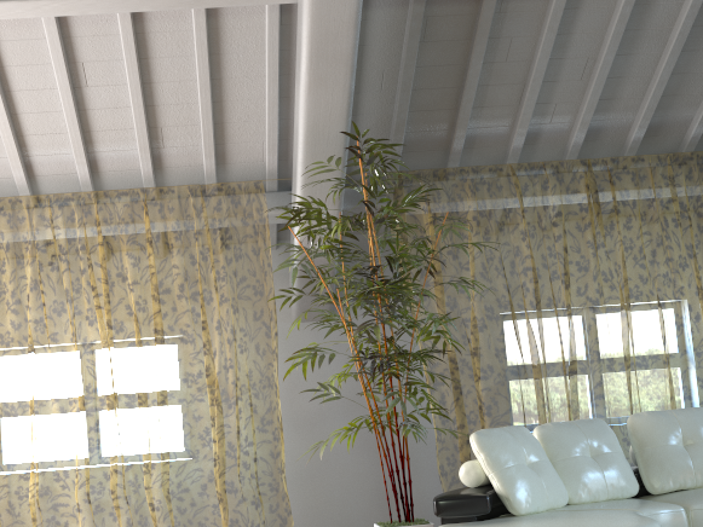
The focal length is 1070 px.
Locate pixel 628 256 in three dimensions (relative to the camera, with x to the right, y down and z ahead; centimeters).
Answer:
(325, -7, 1289)

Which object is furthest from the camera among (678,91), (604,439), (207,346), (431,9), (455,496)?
(207,346)

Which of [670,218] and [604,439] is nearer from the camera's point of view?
[604,439]

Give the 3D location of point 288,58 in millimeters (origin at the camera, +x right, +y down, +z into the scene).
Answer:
(-393, -1265, 6711)

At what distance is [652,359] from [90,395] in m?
7.40

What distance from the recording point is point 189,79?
22.1ft

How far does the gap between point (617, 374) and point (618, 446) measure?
6718mm

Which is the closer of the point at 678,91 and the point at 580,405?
the point at 678,91

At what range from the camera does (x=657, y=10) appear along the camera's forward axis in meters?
6.82

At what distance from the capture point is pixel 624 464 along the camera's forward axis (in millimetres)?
5412

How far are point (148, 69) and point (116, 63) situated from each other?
196 millimetres

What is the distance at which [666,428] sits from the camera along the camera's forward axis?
18.1 feet

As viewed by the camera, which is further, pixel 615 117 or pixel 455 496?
pixel 615 117

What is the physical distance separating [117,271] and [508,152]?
27.4ft

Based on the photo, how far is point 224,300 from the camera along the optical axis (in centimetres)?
1389

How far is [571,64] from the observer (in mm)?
7105

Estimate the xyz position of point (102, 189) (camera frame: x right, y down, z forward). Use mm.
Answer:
(-1748, -522, 7471)

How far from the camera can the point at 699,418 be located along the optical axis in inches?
220

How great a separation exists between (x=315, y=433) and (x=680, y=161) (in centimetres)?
642

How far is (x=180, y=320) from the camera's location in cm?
1425

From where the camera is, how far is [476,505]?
465 cm

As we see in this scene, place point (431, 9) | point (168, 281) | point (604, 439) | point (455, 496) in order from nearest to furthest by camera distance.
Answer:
point (455, 496) < point (604, 439) < point (431, 9) < point (168, 281)

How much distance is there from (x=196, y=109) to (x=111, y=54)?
704 millimetres
